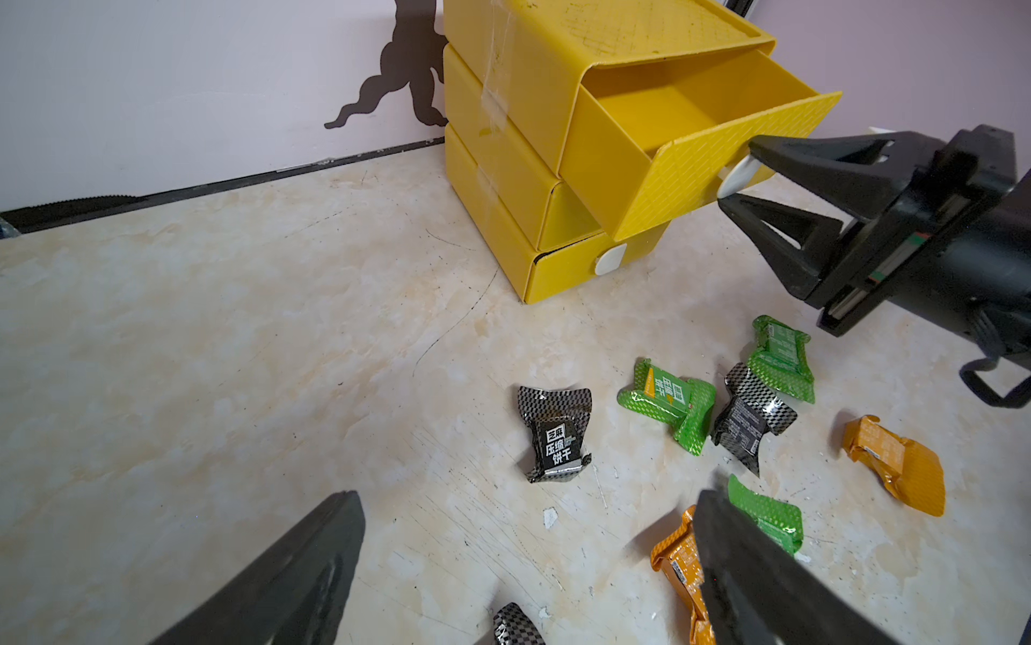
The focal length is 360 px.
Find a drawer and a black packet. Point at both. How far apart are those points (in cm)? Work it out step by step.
Drawer: at (556, 222), depth: about 28.9 cm
Black packet: at (556, 410), depth: about 31.6 cm
Offset in the image plane: about 14.8 cm
Depth offset = 31.6 - 28.9 = 2.7 cm
Total distance = sqrt(offset in the image plane^2 + depth offset^2) = sqrt(14.8^2 + 2.7^2) = 15.0 cm
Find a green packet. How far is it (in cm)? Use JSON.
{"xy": [671, 399], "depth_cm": 32.8}
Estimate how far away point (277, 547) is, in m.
0.07
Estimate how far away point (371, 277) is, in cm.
36.9
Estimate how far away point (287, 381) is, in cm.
30.2
